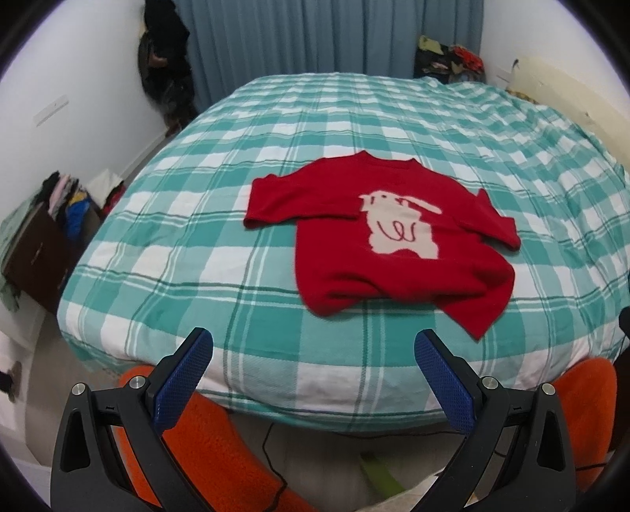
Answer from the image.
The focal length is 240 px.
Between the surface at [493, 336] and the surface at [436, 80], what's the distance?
1717 mm.

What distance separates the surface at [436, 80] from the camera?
1163 mm.

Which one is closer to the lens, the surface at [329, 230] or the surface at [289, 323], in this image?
The surface at [289, 323].

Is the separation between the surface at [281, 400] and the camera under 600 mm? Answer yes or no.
Yes.

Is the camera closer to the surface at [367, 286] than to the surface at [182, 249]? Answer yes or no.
Yes.

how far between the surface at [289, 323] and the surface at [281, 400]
102 mm.

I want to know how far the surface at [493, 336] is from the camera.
263 mm.

